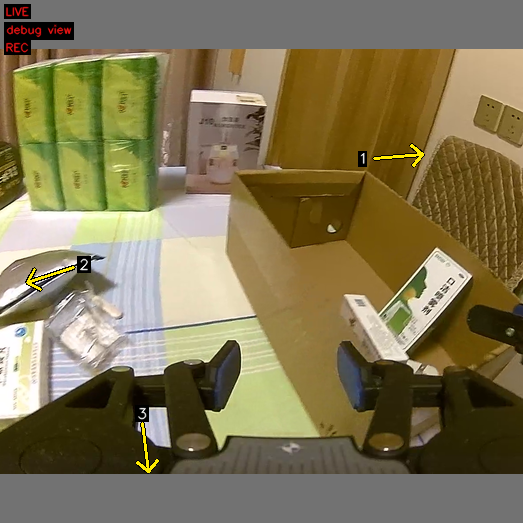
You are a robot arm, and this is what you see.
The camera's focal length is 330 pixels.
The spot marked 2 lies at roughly 12 inches from the camera.
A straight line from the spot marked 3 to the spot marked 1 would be 42 inches long.
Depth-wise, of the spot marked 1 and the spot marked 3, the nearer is the spot marked 3.
